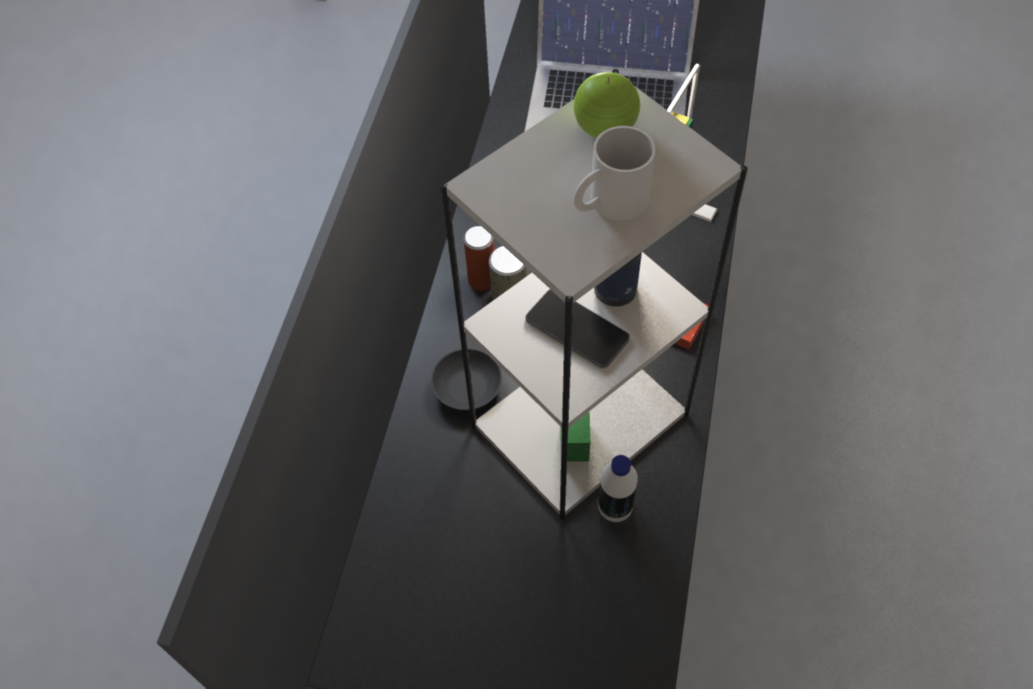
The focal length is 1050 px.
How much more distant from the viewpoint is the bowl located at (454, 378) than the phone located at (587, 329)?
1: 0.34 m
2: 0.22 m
1

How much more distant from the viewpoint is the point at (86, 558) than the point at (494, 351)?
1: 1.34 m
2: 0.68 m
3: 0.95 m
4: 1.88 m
3

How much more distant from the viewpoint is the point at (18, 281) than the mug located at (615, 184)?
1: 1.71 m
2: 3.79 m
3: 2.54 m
1

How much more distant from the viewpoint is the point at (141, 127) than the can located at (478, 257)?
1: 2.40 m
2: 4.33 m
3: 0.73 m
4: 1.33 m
4

